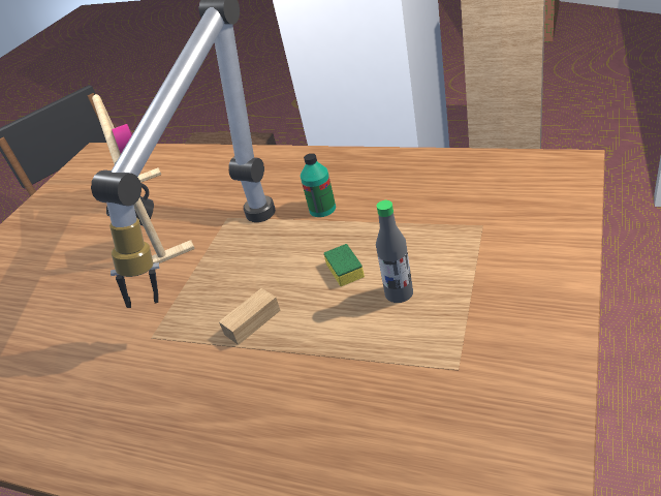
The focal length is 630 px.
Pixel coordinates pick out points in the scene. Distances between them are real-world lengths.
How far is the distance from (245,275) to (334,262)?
0.733 feet

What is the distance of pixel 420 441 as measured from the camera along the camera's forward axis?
3.448 ft

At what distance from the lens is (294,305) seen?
1358mm

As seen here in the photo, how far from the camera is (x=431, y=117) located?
2.642m

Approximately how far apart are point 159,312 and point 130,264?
24.9 cm

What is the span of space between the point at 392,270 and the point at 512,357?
0.912ft

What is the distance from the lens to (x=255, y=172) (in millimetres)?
1535

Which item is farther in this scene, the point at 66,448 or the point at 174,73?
the point at 174,73

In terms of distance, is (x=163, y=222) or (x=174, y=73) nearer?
(x=174, y=73)

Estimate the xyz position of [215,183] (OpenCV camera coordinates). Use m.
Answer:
(-0.329, -0.185, 1.807)

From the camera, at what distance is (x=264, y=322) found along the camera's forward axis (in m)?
1.332

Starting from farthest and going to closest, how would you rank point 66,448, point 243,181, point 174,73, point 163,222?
1. point 163,222
2. point 243,181
3. point 174,73
4. point 66,448

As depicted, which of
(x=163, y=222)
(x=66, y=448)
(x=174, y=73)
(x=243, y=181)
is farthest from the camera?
(x=163, y=222)

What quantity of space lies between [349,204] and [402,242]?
408mm

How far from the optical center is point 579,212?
1416mm

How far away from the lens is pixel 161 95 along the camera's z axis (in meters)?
1.238

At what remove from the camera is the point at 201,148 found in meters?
1.984

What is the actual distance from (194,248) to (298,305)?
1.226 feet

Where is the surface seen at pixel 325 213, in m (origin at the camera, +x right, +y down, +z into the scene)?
(-0.012, -0.087, 1.580)

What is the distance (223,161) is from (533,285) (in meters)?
1.016

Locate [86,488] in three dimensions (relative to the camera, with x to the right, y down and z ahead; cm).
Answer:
(-42.7, 41.9, 110.6)

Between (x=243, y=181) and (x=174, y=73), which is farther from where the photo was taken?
(x=243, y=181)

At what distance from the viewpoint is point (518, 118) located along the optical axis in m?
2.520
